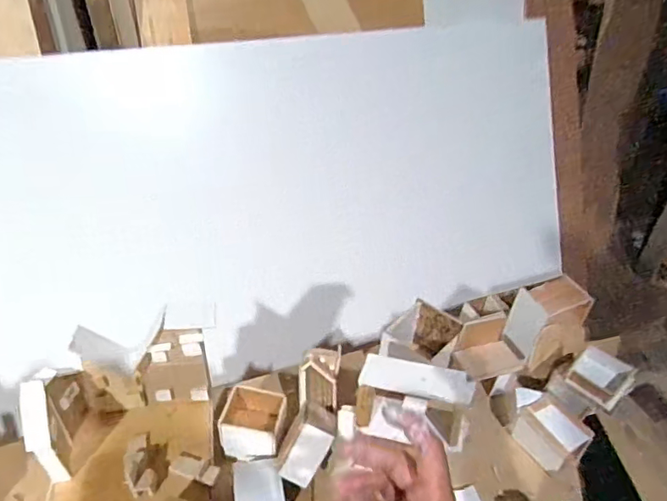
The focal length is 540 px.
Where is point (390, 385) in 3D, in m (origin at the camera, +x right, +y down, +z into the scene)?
(0.059, 0.139, 0.541)

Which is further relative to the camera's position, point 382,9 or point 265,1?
point 382,9

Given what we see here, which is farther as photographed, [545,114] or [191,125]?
[545,114]

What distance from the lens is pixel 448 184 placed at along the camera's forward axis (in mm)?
1292

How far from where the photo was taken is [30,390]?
52.9cm

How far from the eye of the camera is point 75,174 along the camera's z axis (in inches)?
38.50

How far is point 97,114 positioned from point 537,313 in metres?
0.81

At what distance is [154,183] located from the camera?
1.03 meters

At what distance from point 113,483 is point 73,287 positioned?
518 mm

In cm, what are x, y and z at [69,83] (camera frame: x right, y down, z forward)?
(-44.8, -28.1, 94.1)

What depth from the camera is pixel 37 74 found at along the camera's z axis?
91.6cm

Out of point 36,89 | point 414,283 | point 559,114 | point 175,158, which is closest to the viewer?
point 36,89

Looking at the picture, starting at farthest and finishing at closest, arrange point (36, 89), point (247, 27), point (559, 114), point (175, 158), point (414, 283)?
point (559, 114), point (414, 283), point (247, 27), point (175, 158), point (36, 89)

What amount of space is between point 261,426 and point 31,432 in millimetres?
247

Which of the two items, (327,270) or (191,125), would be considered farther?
(327,270)

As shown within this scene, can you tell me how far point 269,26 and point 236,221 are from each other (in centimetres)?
42.1

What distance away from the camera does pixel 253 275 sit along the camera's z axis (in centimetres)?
109.7

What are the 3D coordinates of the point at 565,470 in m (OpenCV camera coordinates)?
(0.273, 0.258, 0.608)

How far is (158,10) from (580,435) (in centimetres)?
98.4

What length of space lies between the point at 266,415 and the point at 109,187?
0.58m

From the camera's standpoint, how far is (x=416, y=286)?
4.217 feet

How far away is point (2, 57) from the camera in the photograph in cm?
88.9

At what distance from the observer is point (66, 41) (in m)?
1.11
